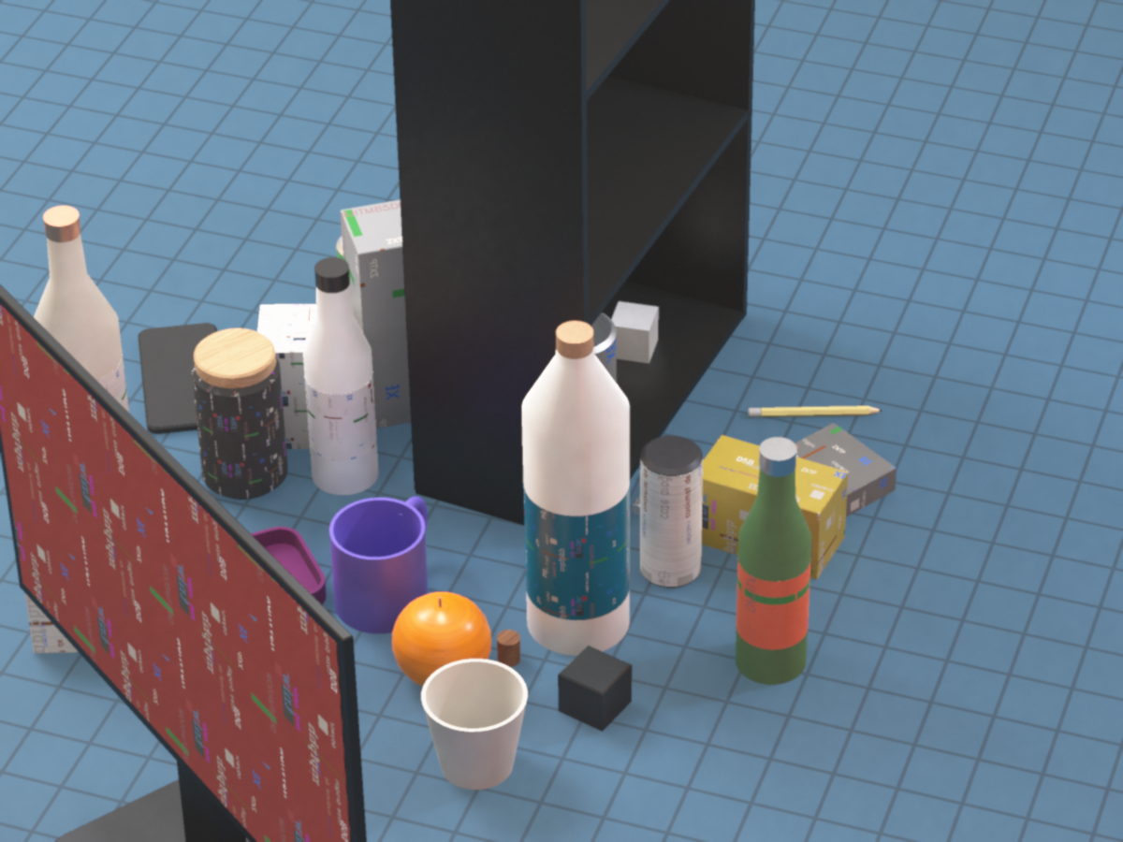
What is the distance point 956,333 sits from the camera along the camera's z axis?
10.833 feet

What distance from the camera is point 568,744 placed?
2870mm

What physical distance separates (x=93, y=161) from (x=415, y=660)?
2.901 feet

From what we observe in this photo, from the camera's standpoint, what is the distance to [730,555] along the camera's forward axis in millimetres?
3054

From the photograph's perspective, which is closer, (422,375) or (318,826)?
(318,826)

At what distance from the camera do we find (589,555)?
288.6 centimetres

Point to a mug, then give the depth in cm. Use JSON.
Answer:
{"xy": [378, 560], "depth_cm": 292.8}

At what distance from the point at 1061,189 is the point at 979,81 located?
8.19 inches

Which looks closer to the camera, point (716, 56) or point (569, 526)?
point (569, 526)

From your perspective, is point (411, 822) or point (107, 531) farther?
point (411, 822)

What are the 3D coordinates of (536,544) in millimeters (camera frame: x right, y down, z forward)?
(-21, 102, 2898)

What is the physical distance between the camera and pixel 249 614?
7.932ft

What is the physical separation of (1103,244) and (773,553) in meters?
0.734

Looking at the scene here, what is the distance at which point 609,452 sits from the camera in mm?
2828

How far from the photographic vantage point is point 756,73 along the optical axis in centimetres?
365.9

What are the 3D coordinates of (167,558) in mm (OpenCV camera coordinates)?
(-284, 99, 2510)

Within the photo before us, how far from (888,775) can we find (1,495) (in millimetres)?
854

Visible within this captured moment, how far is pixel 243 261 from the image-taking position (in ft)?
11.176

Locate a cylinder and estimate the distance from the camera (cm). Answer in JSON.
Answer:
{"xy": [508, 647], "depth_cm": 293.1}
